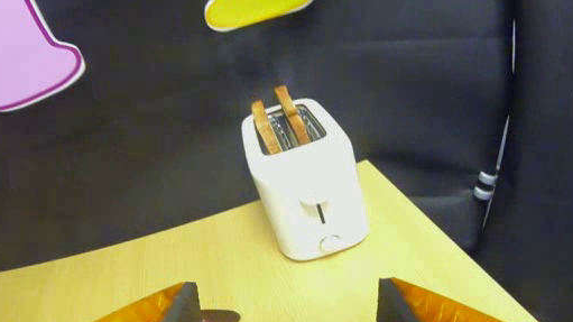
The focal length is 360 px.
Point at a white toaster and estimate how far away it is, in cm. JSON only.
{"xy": [308, 185], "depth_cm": 38.8}
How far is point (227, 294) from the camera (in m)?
0.434
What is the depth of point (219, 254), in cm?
51.0
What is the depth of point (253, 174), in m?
0.407
